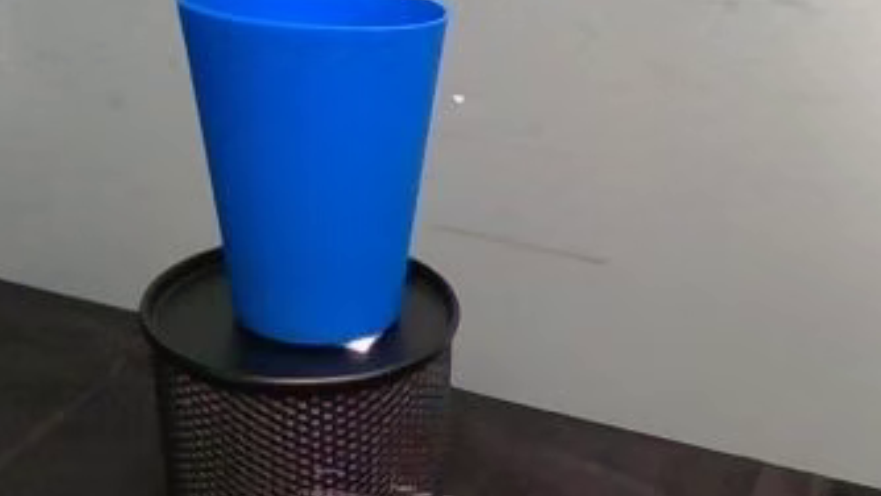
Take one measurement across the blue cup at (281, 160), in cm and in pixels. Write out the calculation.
True size ≈ 5.0 cm
Endpoints: (206, 156), (419, 168)
Size in pixels = √((419 - 206)² + (168 - 156)²) = 213 px
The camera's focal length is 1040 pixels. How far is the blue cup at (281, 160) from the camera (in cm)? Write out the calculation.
Distance from the camera = focal length × true size / size in pixels = 1040 × 5.0 / 213 = 24.4 cm
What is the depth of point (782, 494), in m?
0.395
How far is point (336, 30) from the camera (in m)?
0.220
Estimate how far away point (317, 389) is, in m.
0.249
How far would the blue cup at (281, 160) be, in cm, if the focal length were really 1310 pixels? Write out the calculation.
Distance from the camera = focal length × true size / size in pixels = 1310 × 5.0 / 213 = 30.8 cm
